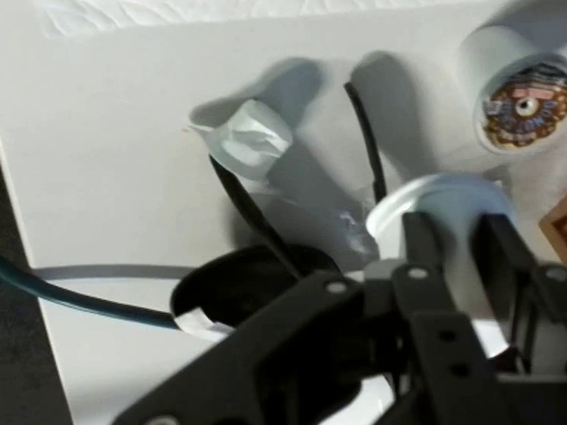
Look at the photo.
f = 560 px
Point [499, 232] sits 0.147 metres from the camera.
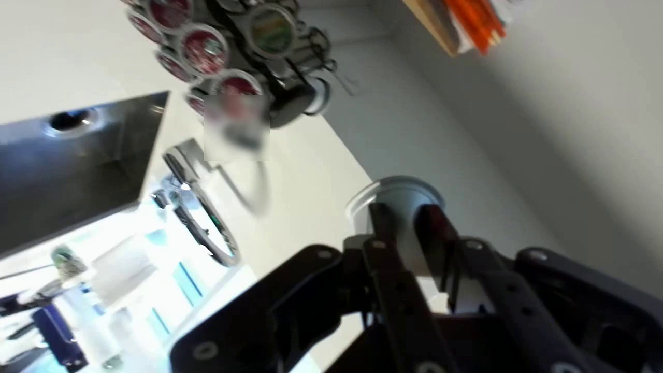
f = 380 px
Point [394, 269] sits 0.108 metres from the camera.
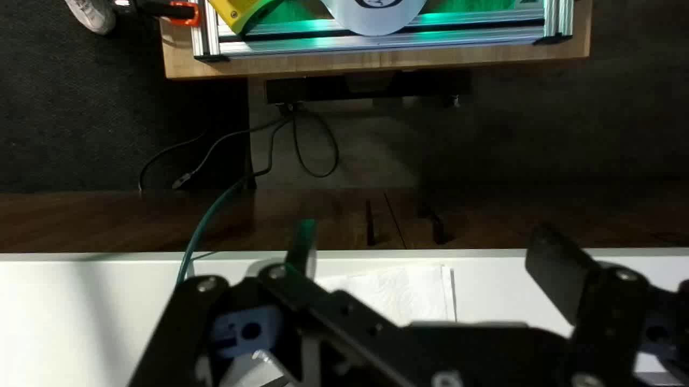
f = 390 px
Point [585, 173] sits 1.407 metres from the camera.
